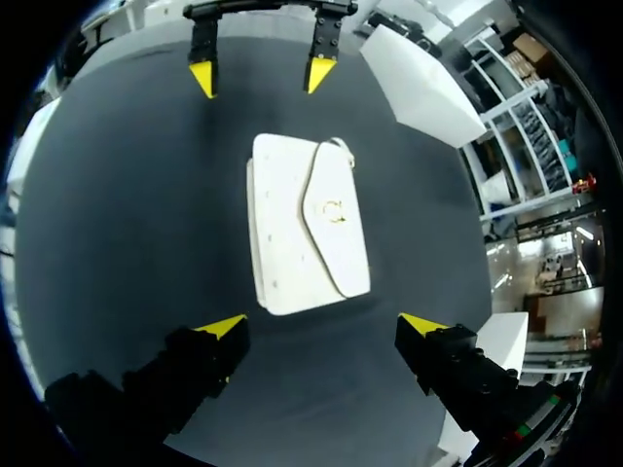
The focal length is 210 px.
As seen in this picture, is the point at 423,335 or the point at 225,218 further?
the point at 225,218

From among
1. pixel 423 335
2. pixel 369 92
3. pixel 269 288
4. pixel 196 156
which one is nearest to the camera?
pixel 423 335

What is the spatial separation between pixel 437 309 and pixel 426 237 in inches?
5.95

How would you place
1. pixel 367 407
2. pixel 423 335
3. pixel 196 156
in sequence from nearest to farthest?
pixel 423 335, pixel 196 156, pixel 367 407

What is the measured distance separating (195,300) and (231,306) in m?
0.046

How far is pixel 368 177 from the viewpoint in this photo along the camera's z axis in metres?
0.344

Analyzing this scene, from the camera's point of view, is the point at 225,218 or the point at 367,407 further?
the point at 367,407

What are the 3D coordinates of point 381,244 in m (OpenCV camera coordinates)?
(0.097, 0.004, 0.327)

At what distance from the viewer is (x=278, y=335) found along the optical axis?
238 mm

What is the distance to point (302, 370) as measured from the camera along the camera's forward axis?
0.783ft

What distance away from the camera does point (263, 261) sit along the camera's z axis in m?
0.194

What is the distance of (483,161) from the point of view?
6.996 feet

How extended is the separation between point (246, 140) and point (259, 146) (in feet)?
0.281

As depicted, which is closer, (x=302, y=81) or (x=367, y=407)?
(x=367, y=407)

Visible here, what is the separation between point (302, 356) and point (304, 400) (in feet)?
0.241

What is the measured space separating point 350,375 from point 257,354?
5.66 inches

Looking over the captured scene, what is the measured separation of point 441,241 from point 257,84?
0.498 metres

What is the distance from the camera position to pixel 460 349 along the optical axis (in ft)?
0.203

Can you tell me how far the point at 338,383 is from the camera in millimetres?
253

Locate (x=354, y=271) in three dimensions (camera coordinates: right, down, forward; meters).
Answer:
(0.038, 0.033, 0.231)

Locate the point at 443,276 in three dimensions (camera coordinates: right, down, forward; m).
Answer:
(0.261, 0.074, 0.385)

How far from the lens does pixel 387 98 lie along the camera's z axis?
0.436m

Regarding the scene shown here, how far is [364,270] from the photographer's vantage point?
237 mm
